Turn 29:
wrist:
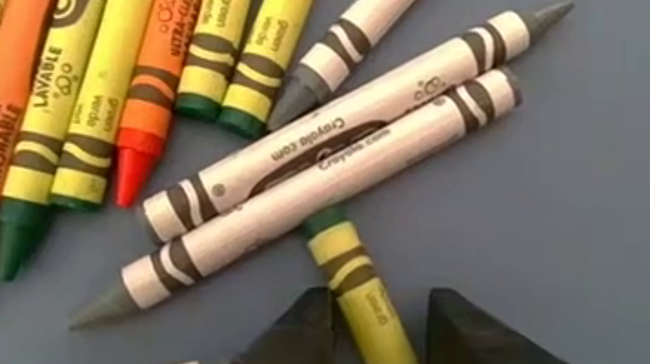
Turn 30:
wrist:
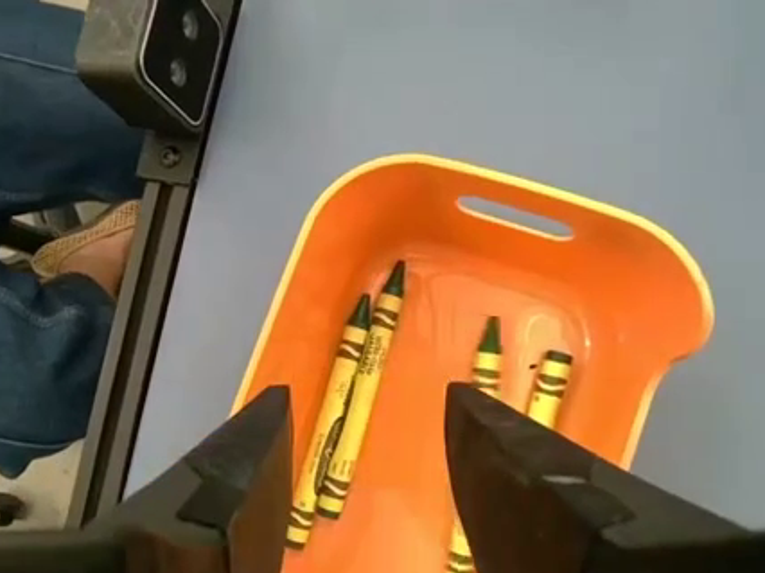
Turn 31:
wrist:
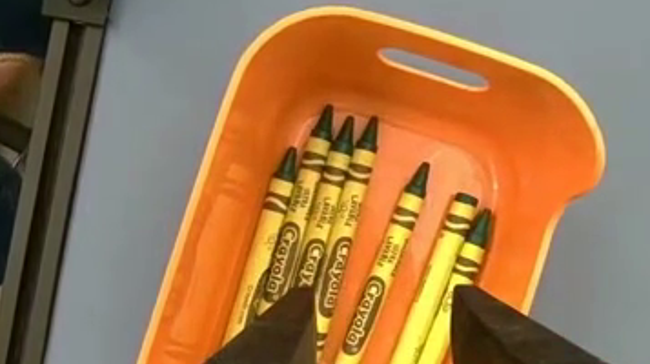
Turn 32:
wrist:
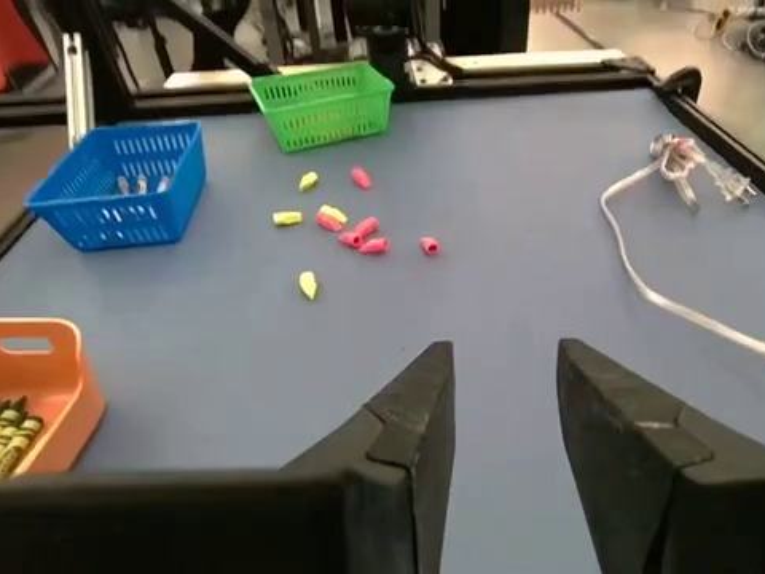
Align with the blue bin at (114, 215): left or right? Left
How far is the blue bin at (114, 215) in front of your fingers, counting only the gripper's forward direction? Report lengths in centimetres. 32.7 cm
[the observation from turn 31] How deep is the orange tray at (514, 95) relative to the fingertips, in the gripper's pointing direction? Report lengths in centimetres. 8.0 cm
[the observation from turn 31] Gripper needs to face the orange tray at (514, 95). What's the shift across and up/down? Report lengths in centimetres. Right 4.3 cm, then up 2.9 cm
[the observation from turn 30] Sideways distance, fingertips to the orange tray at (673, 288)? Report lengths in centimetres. Right 8.0 cm
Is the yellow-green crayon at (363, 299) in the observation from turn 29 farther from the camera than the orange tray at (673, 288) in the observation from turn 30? No
